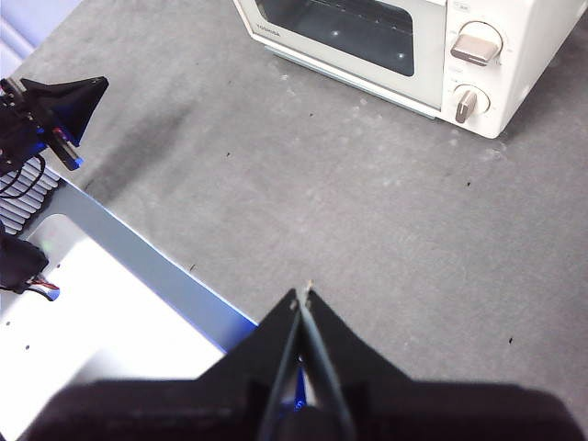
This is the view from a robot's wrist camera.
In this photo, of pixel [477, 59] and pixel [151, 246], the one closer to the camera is pixel [477, 59].
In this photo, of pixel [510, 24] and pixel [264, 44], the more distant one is pixel [264, 44].
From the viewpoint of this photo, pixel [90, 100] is 51.4 centimeters away.
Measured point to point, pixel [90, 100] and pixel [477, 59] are 44.0 centimeters apart.
